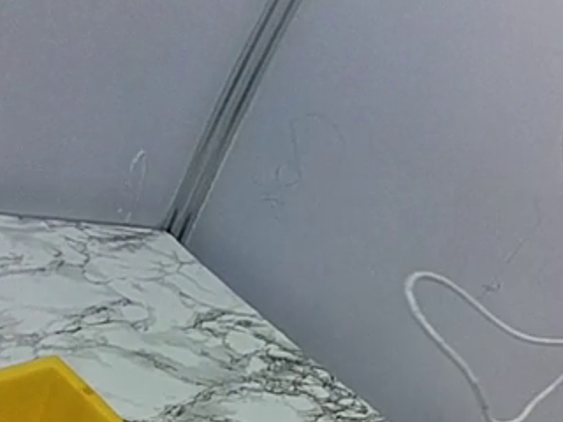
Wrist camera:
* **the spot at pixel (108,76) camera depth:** 697 millimeters
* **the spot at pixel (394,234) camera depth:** 683 millimeters
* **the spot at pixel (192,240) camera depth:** 891 millimeters
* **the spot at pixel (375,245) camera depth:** 698 millimeters
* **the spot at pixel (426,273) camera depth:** 654 millimeters
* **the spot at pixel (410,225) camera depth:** 672 millimeters
